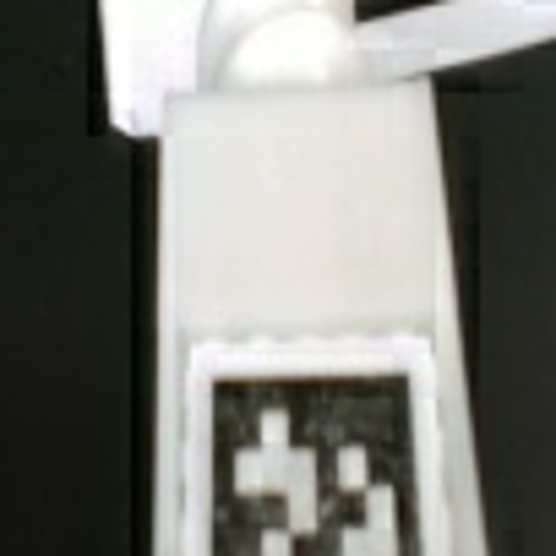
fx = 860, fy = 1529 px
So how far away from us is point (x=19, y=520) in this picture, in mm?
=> Close to 161 mm.
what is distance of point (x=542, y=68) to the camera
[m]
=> Somewhere near 0.204 m.
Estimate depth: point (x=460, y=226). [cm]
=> Its depth is about 18.9 cm.
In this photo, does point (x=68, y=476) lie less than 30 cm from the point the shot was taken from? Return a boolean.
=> true
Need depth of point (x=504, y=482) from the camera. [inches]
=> I'd say 6.7 in.
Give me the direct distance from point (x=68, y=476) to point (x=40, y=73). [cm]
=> Close to 5.8 cm.
